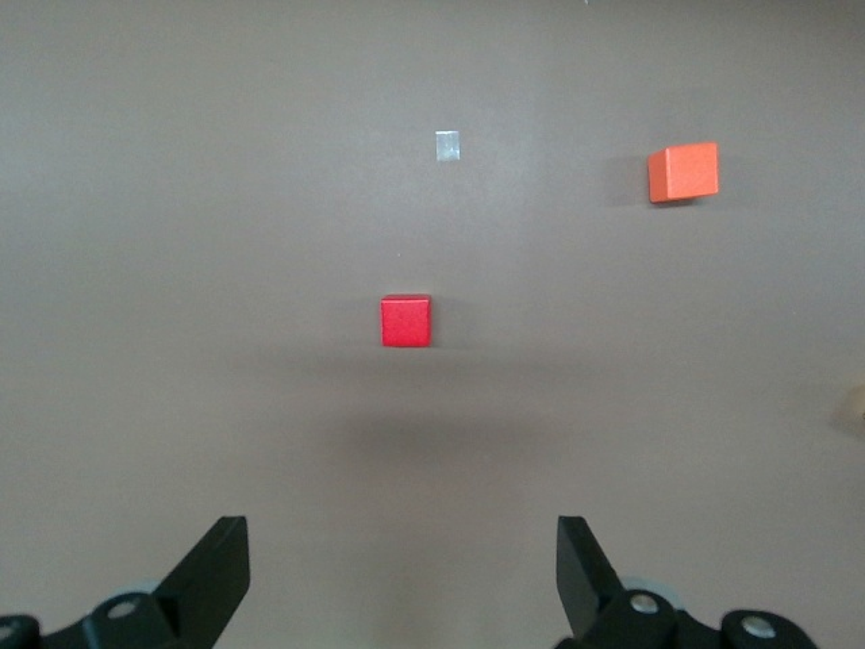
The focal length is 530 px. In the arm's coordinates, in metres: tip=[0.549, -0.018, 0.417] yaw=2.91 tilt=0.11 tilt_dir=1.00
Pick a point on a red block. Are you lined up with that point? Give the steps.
Red block: pixel (407, 314)
Where the gripper would land: (441, 314)
Offset right in the picture ≈ -0.033 m
Offset up in the picture ≈ 0.009 m
Picture right, in the arm's axes = (cos(yaw), sin(yaw)) = (cos(2.91), sin(2.91)) = (-0.973, 0.230)
Picture up, in the arm's axes = (-sin(yaw), cos(yaw)) = (-0.230, -0.973)
Move = offset right · picture right + offset up · picture up = -0.033 · (-0.973, 0.230) + 0.009 · (-0.230, -0.973) = (0.030, -0.016) m
New position = tip + move = (0.549, -0.018) + (0.030, -0.016) = (0.579, -0.034) m
Length of the move = √(0.030² + (-0.016)²) = 0.034 m
Lined up (within 0.02 m)? 0.034 ≥ 0.02, so no
